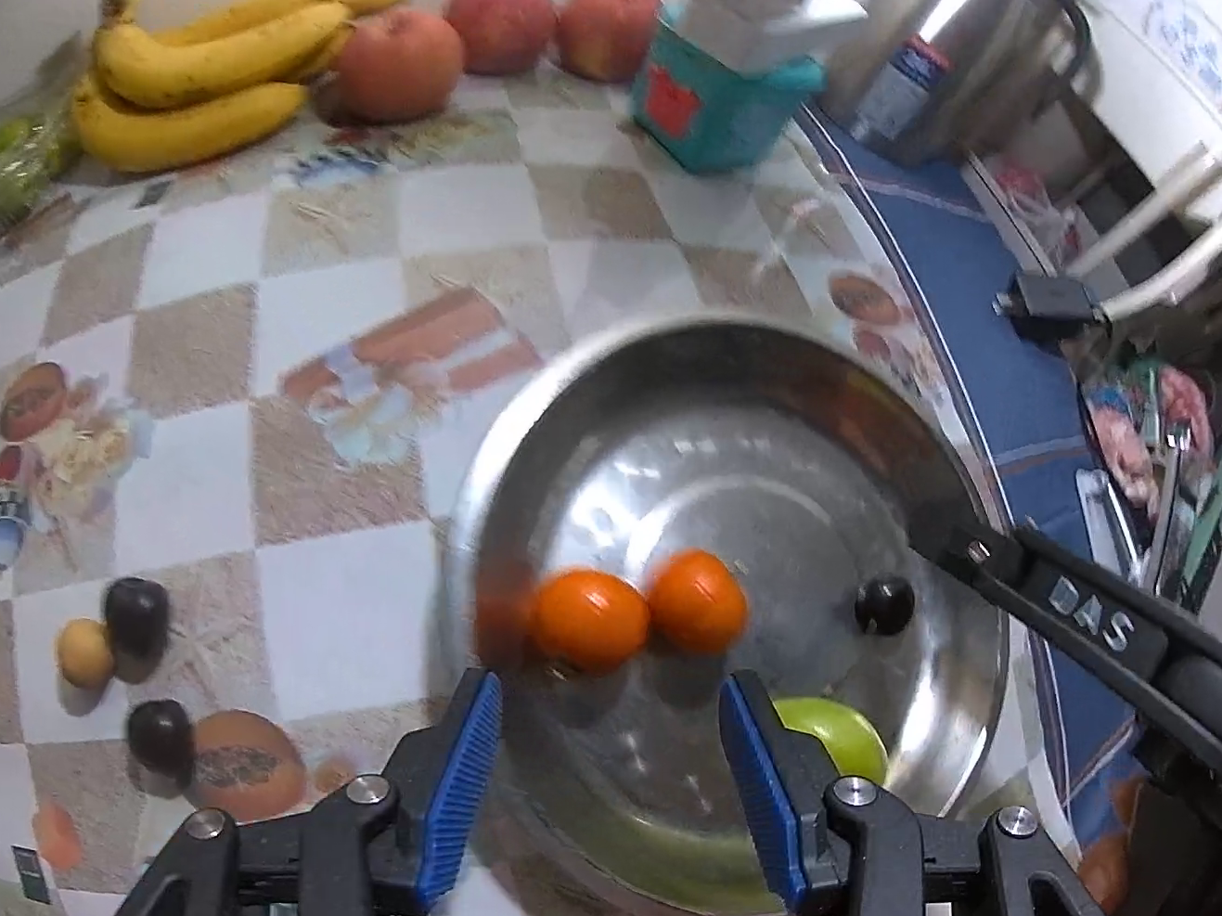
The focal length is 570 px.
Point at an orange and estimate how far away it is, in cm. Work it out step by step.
Position in the image: (592, 621)
Endpoints: (535, 599), (645, 641)
Size in pixels = √((645 − 535)² + (641 − 599)²) = 118 px
Actual size ≈ 3.6 cm
Depth = focal length × actual size ÷ size in pixels = 570 × 3.6 ÷ 118 = 17.4 cm
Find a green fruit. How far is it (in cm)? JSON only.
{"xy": [855, 746], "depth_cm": 17.1}
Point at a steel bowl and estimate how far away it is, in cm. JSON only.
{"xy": [746, 441], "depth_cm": 23.1}
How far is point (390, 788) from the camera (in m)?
0.07
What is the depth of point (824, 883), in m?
0.06
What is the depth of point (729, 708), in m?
0.11
